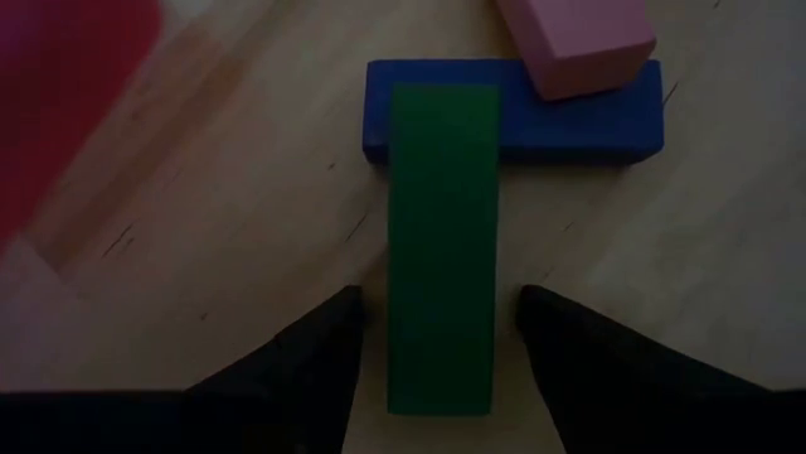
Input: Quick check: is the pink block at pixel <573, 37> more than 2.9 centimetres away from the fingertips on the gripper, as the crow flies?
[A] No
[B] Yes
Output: [B] Yes
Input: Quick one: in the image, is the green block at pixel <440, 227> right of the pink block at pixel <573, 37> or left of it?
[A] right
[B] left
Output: [B] left
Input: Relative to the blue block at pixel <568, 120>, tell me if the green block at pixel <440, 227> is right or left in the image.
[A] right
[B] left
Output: [B] left
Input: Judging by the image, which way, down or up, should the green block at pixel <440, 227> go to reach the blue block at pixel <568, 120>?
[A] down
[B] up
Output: [B] up
